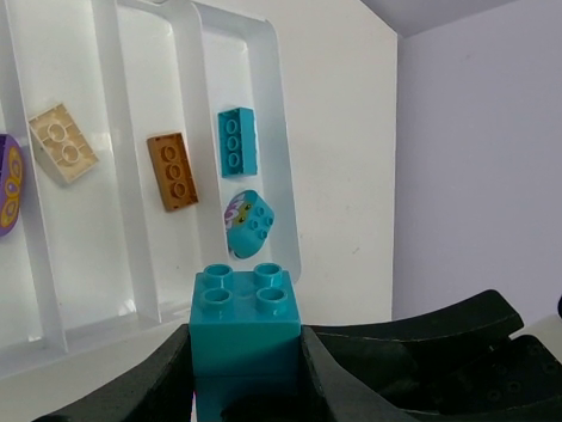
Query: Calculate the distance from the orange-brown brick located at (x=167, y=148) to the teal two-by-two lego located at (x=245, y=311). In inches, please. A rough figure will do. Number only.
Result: 12
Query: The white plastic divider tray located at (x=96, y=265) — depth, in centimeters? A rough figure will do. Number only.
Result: 37
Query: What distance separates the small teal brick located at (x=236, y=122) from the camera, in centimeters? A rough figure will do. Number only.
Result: 46
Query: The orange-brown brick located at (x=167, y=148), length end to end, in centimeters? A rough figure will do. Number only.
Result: 6
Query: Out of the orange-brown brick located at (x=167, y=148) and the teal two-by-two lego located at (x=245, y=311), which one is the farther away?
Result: orange-brown brick
